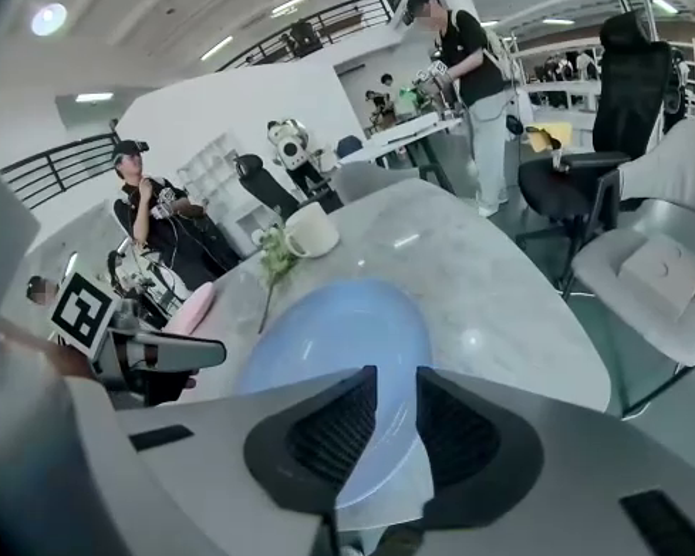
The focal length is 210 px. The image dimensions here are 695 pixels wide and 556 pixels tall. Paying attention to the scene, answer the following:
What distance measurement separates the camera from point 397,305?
23.1cm

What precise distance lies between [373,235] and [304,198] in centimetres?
350.2

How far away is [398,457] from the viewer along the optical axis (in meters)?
0.13

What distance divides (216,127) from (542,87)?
4687mm

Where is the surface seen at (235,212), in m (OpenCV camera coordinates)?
(-1.923, -1.063, 3.447)

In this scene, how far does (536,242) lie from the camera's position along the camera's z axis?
0.97 meters

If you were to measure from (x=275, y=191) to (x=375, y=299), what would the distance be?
162.1 cm

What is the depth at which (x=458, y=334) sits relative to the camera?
18.9 cm

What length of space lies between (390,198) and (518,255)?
36.4cm

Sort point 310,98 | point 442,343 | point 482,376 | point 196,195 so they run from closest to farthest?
point 482,376, point 442,343, point 310,98, point 196,195

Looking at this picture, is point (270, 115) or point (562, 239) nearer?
point (562, 239)

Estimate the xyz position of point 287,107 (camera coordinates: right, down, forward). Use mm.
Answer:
(-1055, -2631, 2833)

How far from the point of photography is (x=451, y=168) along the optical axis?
235.8cm

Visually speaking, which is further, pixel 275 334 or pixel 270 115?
pixel 270 115

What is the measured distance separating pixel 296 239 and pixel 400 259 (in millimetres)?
234

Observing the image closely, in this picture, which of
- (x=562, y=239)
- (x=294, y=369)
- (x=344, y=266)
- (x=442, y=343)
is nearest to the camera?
(x=442, y=343)

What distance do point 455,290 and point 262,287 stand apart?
0.43 metres

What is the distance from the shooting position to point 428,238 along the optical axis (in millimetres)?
319

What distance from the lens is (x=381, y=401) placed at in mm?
185

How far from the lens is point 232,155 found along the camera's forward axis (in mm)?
3147

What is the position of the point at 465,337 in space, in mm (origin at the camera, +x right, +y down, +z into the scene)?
(111, 60, 183)

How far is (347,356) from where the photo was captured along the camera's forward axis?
246 mm

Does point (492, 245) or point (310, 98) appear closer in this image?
point (492, 245)
